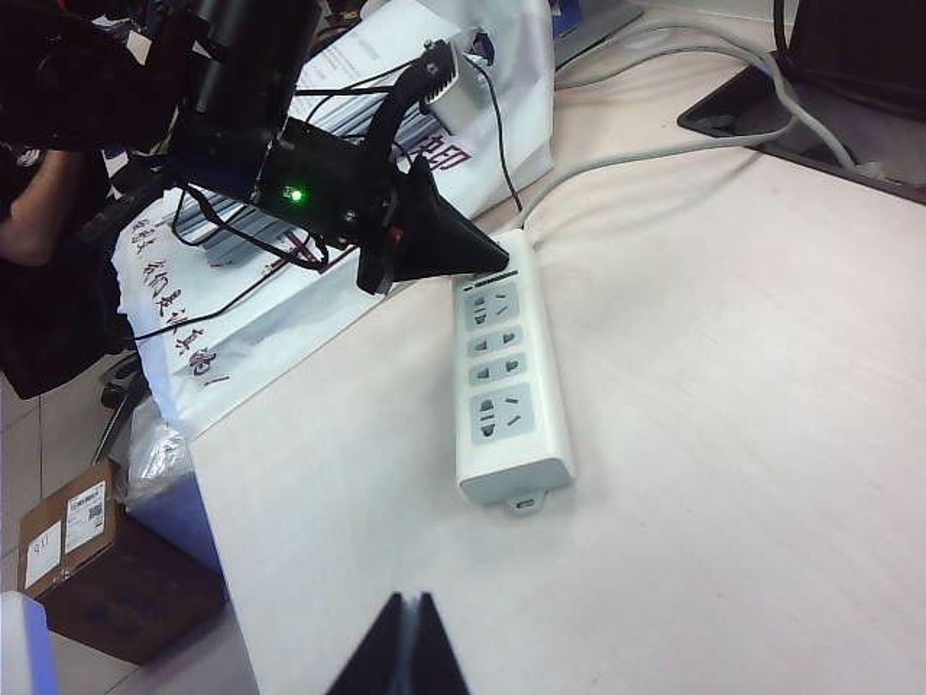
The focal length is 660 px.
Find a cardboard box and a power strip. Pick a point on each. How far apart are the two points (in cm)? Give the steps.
Cardboard box: pixel (117, 590), depth: about 117.3 cm
Power strip: pixel (512, 435), depth: about 33.7 cm
Gap across the image: about 75.5 cm
Depth gap = 117.3 - 33.7 = 83.6 cm
Straight-line distance = sqrt(gap across the image^2 + depth gap^2) = sqrt(75.5^2 + 83.6^2) = 112.6 cm
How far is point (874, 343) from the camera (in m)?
0.333
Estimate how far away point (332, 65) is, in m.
0.694
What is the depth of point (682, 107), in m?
0.544
